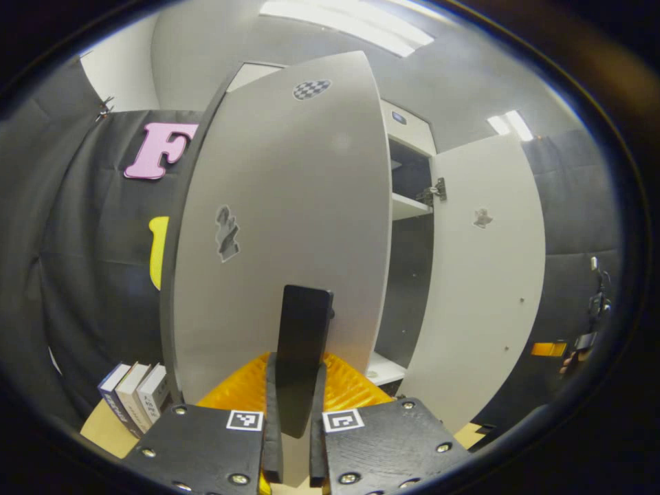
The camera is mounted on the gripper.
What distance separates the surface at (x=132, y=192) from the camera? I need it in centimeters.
54.2 cm

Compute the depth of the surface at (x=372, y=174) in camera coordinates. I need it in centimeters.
15.4 cm

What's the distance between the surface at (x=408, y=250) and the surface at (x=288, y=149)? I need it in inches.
17.1 in

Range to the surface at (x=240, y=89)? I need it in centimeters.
22.0 cm

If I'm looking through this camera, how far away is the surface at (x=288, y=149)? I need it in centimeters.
17.7 cm

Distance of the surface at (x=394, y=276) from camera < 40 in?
yep

